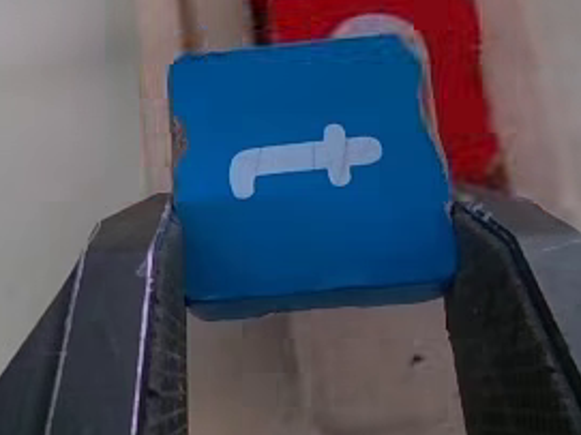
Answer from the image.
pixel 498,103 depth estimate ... 0.127m
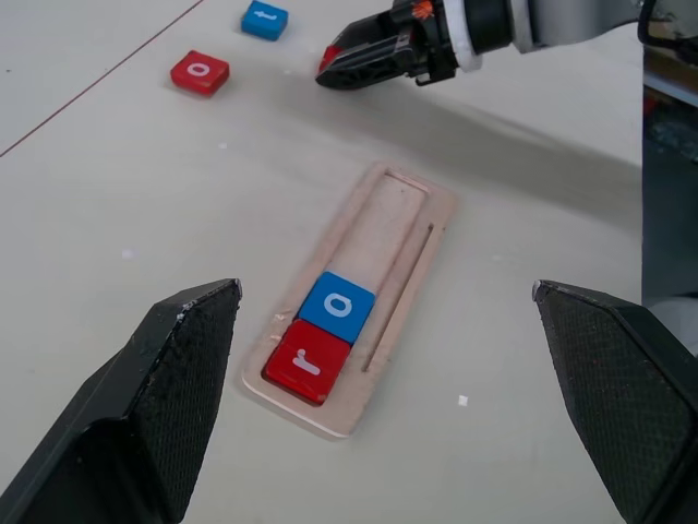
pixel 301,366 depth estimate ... 0.200m
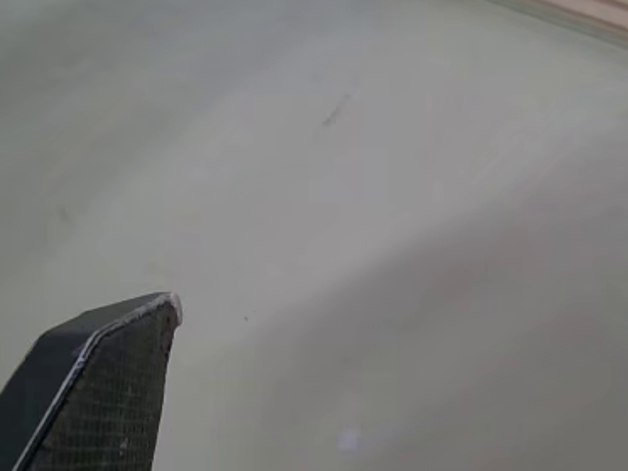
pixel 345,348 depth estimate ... 0.160m
